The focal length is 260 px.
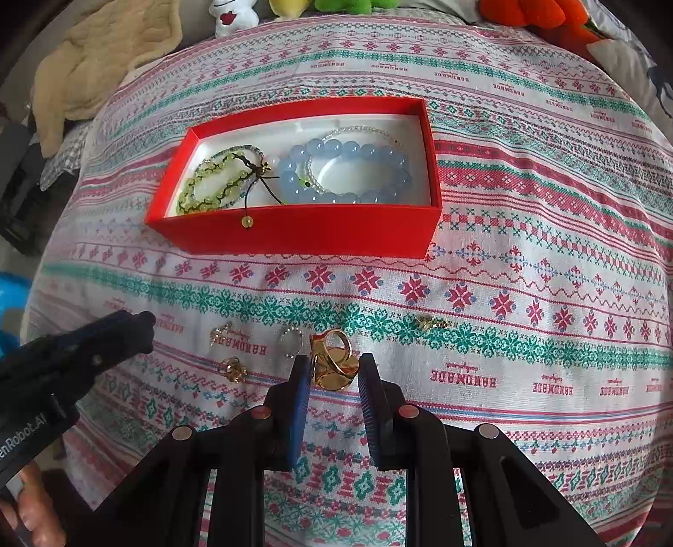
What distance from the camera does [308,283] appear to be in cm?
16.1

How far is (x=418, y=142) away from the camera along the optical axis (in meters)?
0.14

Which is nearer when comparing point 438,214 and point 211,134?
point 438,214

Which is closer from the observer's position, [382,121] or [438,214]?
[438,214]

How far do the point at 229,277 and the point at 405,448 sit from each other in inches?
6.07

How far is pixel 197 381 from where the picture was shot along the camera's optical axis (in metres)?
0.15

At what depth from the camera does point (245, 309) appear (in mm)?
165

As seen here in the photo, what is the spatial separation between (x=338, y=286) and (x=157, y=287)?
0.15 meters

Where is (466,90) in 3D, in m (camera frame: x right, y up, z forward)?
(0.141, 0.204, 0.213)

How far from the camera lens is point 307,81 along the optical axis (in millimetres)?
230

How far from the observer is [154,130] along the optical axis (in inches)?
9.69

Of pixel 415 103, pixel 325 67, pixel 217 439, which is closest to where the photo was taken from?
pixel 217 439

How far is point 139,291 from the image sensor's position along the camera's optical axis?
7.27 inches

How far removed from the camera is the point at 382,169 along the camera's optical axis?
0.14 m

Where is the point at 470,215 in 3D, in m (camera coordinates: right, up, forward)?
(0.091, 0.041, 0.162)

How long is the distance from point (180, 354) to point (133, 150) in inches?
12.19

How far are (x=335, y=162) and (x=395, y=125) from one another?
4.8 centimetres

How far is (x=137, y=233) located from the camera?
0.20 metres

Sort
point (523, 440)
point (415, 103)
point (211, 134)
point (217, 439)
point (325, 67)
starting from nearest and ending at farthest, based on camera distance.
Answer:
point (217, 439) → point (523, 440) → point (415, 103) → point (211, 134) → point (325, 67)

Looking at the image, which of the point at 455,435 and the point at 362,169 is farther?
the point at 362,169

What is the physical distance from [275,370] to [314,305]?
0.152 ft

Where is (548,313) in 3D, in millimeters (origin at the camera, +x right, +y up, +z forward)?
(141, -23, 134)

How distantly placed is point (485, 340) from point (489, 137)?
171mm
